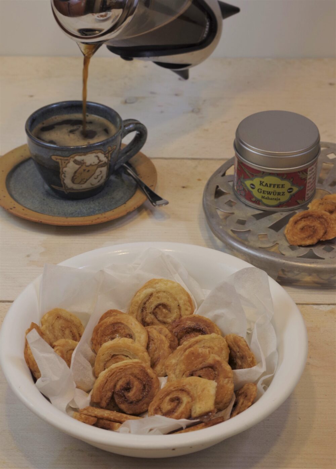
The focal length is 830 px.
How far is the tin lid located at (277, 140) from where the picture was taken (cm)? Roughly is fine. 69 cm
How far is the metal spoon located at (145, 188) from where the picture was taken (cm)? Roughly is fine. 75 cm
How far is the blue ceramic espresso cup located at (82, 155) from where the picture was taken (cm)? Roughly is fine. 71 cm
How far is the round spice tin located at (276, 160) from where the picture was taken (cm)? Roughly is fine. 68 cm
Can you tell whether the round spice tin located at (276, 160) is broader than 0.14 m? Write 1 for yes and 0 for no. 0
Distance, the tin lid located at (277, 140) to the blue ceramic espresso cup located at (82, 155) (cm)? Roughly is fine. 16 cm
